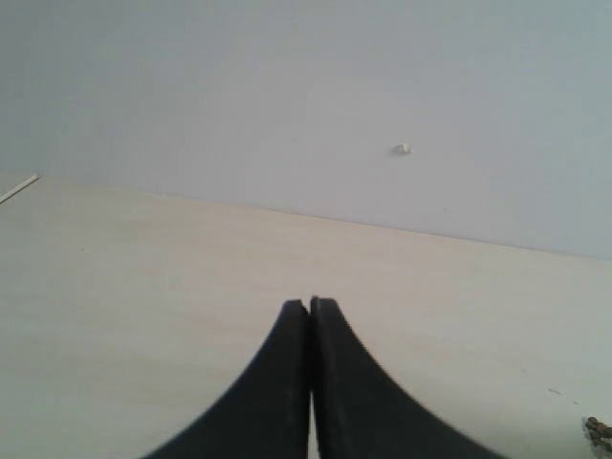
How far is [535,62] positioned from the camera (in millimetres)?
587

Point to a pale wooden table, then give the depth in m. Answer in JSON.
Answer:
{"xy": [143, 287], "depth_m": 0.498}

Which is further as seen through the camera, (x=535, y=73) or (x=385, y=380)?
(x=535, y=73)

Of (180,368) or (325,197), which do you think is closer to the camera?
(180,368)

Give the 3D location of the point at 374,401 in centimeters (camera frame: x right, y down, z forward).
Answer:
(1.1, 2.9, 7.2)

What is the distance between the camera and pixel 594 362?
496 mm

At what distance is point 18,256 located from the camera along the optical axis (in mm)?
514

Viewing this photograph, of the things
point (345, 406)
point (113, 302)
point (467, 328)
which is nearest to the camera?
point (345, 406)

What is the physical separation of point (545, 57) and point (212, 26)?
41.1 centimetres

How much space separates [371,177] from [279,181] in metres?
0.133

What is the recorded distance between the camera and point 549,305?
0.589 metres

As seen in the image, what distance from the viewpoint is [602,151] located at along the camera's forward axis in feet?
2.095

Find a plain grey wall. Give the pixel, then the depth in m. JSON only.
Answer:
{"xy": [238, 85], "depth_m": 0.621}

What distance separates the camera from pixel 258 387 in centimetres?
7.7

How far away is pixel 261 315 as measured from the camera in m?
0.483

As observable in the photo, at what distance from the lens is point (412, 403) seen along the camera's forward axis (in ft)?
0.239

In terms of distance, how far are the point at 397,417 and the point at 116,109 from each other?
2.166ft

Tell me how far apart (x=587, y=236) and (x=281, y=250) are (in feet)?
1.499

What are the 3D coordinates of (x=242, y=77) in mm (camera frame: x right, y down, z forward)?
(-81, -170, 615)
